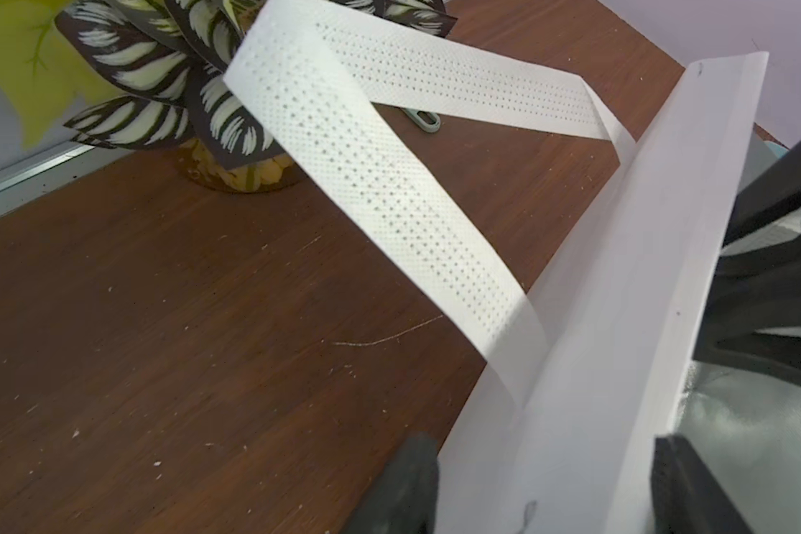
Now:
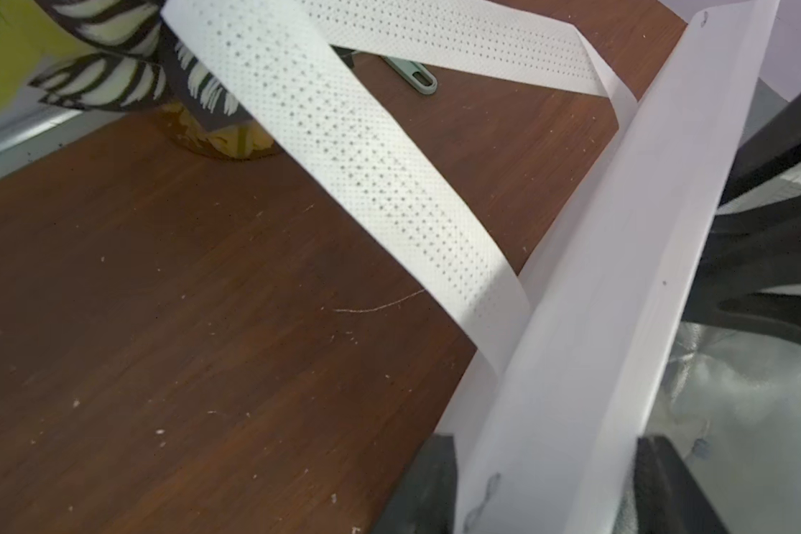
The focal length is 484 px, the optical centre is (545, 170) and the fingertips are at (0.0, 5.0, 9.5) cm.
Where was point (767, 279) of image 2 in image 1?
[761, 320]
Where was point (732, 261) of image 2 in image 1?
[728, 302]
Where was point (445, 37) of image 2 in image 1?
[464, 90]
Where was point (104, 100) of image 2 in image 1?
[130, 139]
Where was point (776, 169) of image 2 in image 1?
[772, 216]
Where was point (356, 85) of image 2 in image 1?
[395, 140]
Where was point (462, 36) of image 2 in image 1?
[479, 88]
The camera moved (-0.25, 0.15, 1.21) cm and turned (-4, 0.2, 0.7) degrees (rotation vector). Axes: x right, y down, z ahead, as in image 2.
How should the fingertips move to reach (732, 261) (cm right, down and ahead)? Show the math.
Same point in image 1: (728, 302)
Lens distortion: small
With the camera's turn undone = (728, 302) rotated by (4, -0.2, -0.7) degrees = (725, 264)
Shift in x = 725 − 732 = -7 px, too small to triangulate
Depth by eye ≈ 13.2 cm
Right of the camera ≈ 5.1 cm
Down from the camera ≈ 2.3 cm
Offset = (right, down, depth) − fingertips = (5.1, 2.3, 13.2) − (0.0, 5.0, 9.5) = (5.1, -2.7, 3.7) cm
If I closed now, would that point be between the fingertips? no
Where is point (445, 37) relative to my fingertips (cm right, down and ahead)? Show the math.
Same point in image 1: (464, 90)
Lens distortion: small, but non-square pixels can throw off triangulation
Depth by eye ≈ 16.9 cm
Right of the camera ≈ -3.5 cm
Down from the camera ≈ -4.3 cm
Offset = (right, down, depth) − fingertips = (-3.5, -4.3, 16.9) − (0.0, 5.0, 9.5) = (-3.5, -9.3, 7.4) cm
If I closed now, would that point be between the fingertips? no
